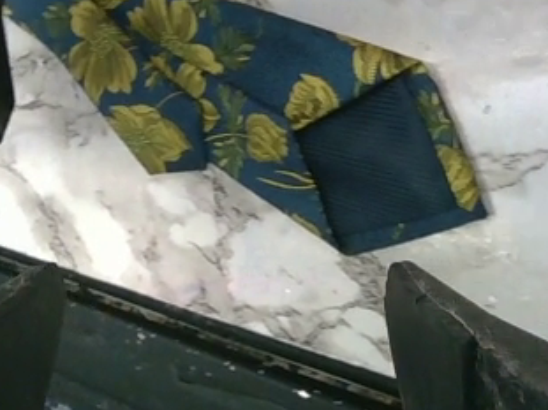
Work out which of the spot at (x=418, y=292) and the spot at (x=34, y=180) is closer to the camera. -> the spot at (x=418, y=292)
Is it the spot at (x=14, y=301) or the spot at (x=80, y=273) that's farther from the camera? -> the spot at (x=80, y=273)
Let me know the depth of the spot at (x=407, y=187). -> approximately 22.0 cm
Which one is less deep in the scene, the spot at (x=504, y=88) or the spot at (x=134, y=396)? -> the spot at (x=504, y=88)
distance the spot at (x=134, y=396) and the spot at (x=418, y=292) -> approximately 23.3 cm
Could you tell me how far apart the spot at (x=504, y=88) and the spot at (x=407, y=187) really are? -> approximately 4.2 cm
